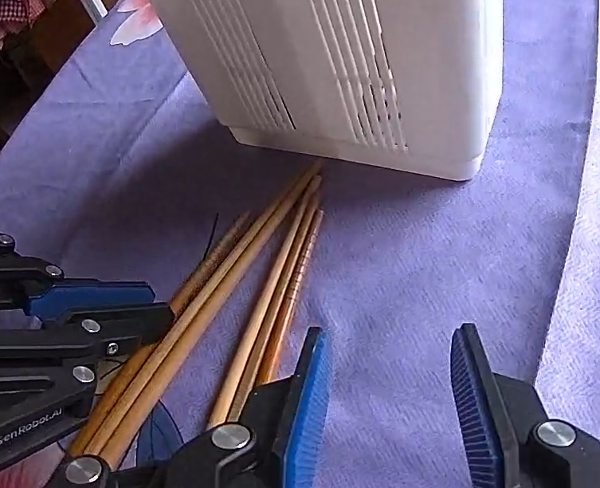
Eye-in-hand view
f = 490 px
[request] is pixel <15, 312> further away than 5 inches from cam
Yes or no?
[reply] Yes.
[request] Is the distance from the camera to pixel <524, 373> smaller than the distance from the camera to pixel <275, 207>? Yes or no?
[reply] Yes.
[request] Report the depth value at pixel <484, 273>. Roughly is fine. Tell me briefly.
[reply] Somewhere near 7 inches.
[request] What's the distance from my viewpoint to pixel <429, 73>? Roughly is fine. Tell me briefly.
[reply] Depth: 6 inches.
